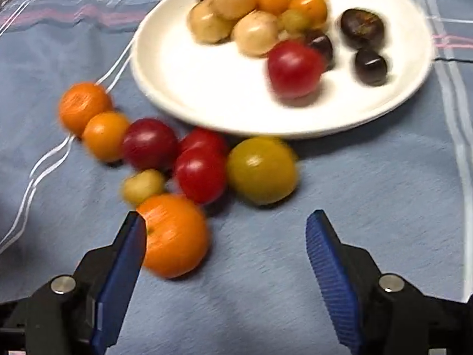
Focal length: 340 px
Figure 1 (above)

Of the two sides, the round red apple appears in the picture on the left.
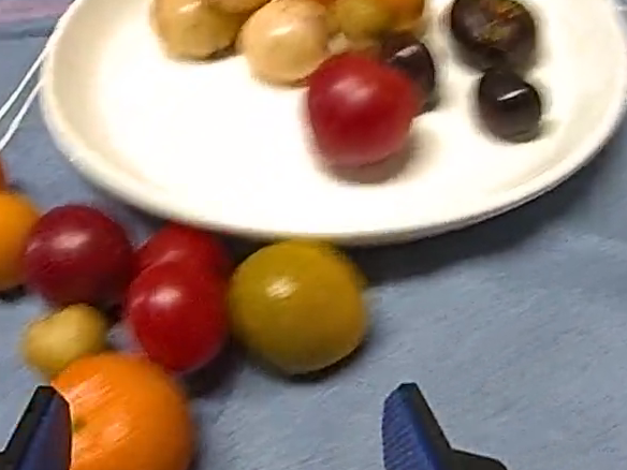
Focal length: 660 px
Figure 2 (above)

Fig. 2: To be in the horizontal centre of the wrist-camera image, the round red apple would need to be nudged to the right.
